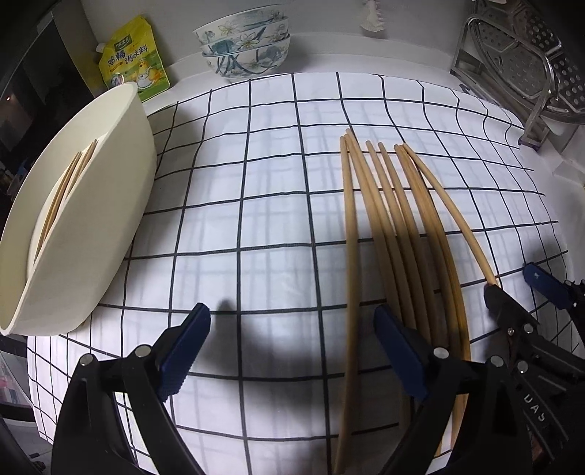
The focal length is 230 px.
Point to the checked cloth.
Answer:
(255,182)

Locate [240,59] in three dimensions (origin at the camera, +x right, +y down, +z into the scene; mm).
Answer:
(-59, -212, 185)

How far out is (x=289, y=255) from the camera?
136 mm

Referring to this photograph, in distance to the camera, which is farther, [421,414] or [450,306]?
[450,306]

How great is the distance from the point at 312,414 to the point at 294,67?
1.279 feet

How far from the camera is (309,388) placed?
4.07 inches

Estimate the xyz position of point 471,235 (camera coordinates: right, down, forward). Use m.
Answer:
(0.134, -0.007, 0.128)

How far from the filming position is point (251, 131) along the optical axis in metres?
0.186

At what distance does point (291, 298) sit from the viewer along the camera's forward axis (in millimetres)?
125

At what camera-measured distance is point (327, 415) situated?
9.6cm

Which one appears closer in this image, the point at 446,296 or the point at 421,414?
the point at 421,414

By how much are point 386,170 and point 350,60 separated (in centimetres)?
26.6

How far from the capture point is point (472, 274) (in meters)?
0.118

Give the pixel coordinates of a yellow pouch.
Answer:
(134,59)

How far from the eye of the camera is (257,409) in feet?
0.325

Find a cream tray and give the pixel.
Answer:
(91,219)

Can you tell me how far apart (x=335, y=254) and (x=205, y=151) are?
0.145 m

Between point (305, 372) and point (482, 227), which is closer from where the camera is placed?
point (305, 372)

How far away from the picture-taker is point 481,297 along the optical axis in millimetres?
111

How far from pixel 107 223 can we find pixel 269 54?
244 mm
